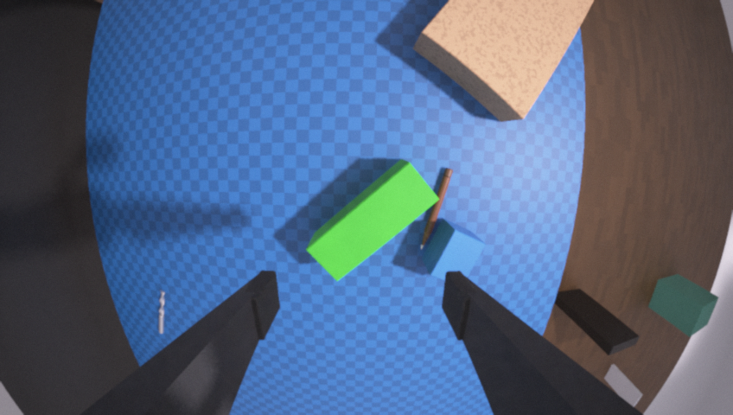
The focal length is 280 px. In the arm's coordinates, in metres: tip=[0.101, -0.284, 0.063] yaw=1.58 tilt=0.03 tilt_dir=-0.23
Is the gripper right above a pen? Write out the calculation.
Pen: at (437, 205)
Going straight down, the gripper lands at: (362, 221)
Error right in the image ≈ 0.073 m
Error up in the image ≈ 0.004 m
Image right, in the arm's axes = (cos(yaw), sin(yaw)) = (cos(1.58), sin(1.58)) = (-0.009, 1.000)
Image up, in the arm's axes = (-sin(yaw), cos(yaw)) = (-1.000, -0.009)
Move = error right × image right + error up × image up = 0.073 × (-0.009, 1.000) + 0.004 × (-1.000, -0.009) = (-0.005, 0.073) m
New position = tip + move = (0.101, -0.284) + (-0.005, 0.073) = (0.096, -0.211) m
Length of the move = √((-0.005)² + 0.073²) = 0.073 m
Lined up (within 0.02 m)? 0.073 ≥ 0.02, so no
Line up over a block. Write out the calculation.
Block: at (371, 220)
Going straight down, the gripper lands at: (362, 221)
Error right in the image ≈ 0.007 m
Error up in the image ≈ 0.001 m
Image right, in the arm's axes = (cos(yaw), sin(yaw)) = (cos(1.58), sin(1.58)) = (-0.009, 1.000)
Image up, in the arm's axes = (-sin(yaw), cos(yaw)) = (-1.000, -0.009)
Move = error right × image right + error up × image up = 0.007 × (-0.009, 1.000) + 0.001 × (-1.000, -0.009) = (-0.001, 0.007) m
New position = tip + move = (0.101, -0.284) + (-0.001, 0.007) = (0.100, -0.277) m
Length of the move = √((-0.001)² + 0.007²) = 0.007 m
Lined up before moving (within 0.02 m)? 0.007 < 0.02, so yes
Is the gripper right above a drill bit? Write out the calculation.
Drill bit: at (162, 312)
Going straight down, the gripper lands at: (362, 221)
Error right in the image ≈ -0.280 m
Error up in the image ≈ -0.150 m
Image right, in the arm's axes = (cos(yaw), sin(yaw)) = (cos(1.58), sin(1.58)) = (-0.009, 1.000)
Image up, in the arm's axes = (-sin(yaw), cos(yaw)) = (-1.000, -0.009)
Move = error right × image right + error up × image up = -0.280 × (-0.009, 1.000) + (-0.150) × (-1.000, -0.009) = (0.153, -0.279) m
New position = tip + move = (0.101, -0.284) + (0.153, -0.279) = (0.254, -0.563) m
Length of the move = √(0.153² + (-0.279)²) = 0.318 m
Lined up (within 0.02 m)? 0.318 ≥ 0.02, so no
